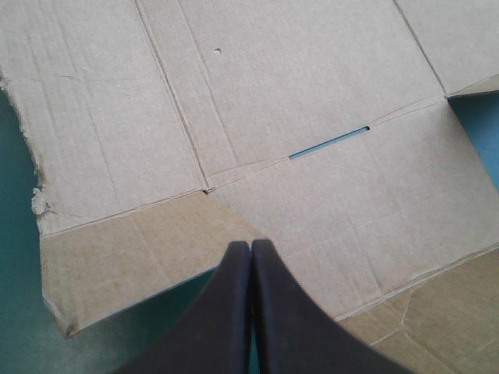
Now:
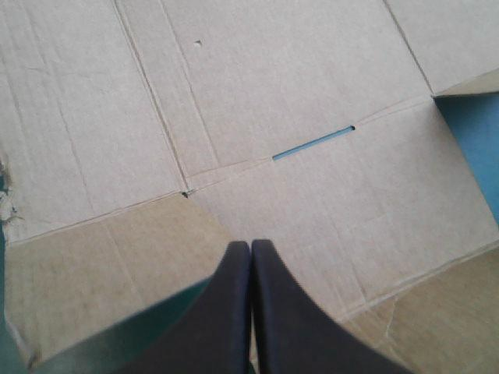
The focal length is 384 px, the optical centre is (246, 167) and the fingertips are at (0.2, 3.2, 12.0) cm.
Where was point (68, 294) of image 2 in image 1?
[100, 275]
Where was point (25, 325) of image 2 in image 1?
[61, 301]
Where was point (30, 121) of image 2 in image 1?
[62, 125]
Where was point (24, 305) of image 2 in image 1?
[60, 285]
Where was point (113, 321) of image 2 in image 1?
[142, 297]
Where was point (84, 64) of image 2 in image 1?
[111, 72]
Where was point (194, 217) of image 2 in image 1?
[215, 211]
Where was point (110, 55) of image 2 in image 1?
[135, 63]
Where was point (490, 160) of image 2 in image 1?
out of view
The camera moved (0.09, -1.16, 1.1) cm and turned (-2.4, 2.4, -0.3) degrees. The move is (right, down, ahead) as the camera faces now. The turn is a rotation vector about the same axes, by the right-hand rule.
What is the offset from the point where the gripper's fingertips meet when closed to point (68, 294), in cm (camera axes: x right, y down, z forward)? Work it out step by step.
In image 1: (100, 275)
Lens distortion: small
Corrected for the turn = (100, 275) rotated by (2.4, -2.4, 0.3) degrees = (82, 259)
Disparity in y = 259 - 294 = -35 px
Pixels from centre = 259 - 167 = 92 px
Depth = (focal length * move down - pixels from centre * move ahead) / disparity = (384 * (-1.16) - 92 * 1.1) / (-35) = (-445.44 - 101.2) / (-35) = -546.64 / (-35) = 15.6 cm
Right of the camera = (x - centre x) * depth / focal length = (68 - 246) * 15.6 / 384 = -7.2 cm
Down from the camera = (y - centre y) * depth / focal length = (294 - 167) * 15.6 / 384 = 5.2 cm
From the fingertips = (right, down, depth) - fingertips = (-7.2, 5.2, 15.6) - (0.2, 3.2, 12.0) = (-7.4, 2.0, 3.6) cm
Would the fingertips close on that exact spot? no
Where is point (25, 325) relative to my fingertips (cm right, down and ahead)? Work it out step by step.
In image 1: (61, 301)
Lens distortion: small
Corrected for the turn = (61, 301) rotated by (2.4, -2.4, 0.3) degrees = (43, 285)
Disparity in y = 285 - 325 = -40 px
Pixels from centre = 285 - 167 = 118 px
Depth = (focal length * move down - pixels from centre * move ahead) / disparity = (384 * (-1.16) - 118 * 1.1) / (-40) = (-445.44 - 129.8) / (-40) = -575.24 / (-40) = 14.4 cm
Right of the camera: about -8.2 cm
Down from the camera: about 5.8 cm
From the fingertips = (right, down, depth) - fingertips = (-8.2, 5.8, 14.4) - (0.2, 3.2, 12.0) = (-8.4, 2.6, 2.4) cm
Would the fingertips close on that exact spot? no
